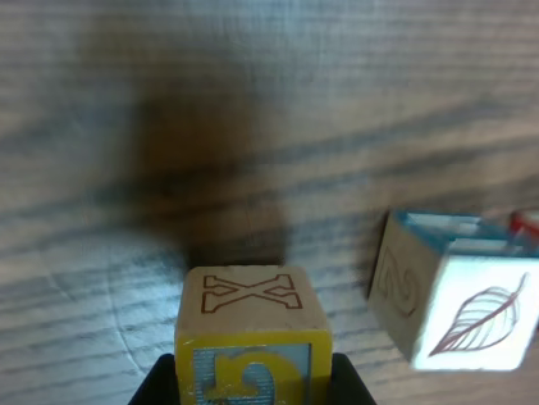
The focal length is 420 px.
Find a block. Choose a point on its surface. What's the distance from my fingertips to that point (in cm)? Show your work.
Where the fingertips would meet: pixel (241, 379), depth ≈ 9.5 cm
Block: pixel (254, 338), depth ≈ 7.8 cm
Ahead = object depth - fingertip depth = 7.8 - 9.5 = -1.7 cm
Right of the fingertips ≈ 0.2 cm
Down from the fingertips ≈ -1.4 cm
Straight-line distance = √(ahead² + right² + down²) = √((-1.7)² + 0.2² + (-1.4)²) = 2.2 cm
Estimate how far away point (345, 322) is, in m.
0.129
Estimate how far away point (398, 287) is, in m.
0.107
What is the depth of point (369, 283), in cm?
12.4
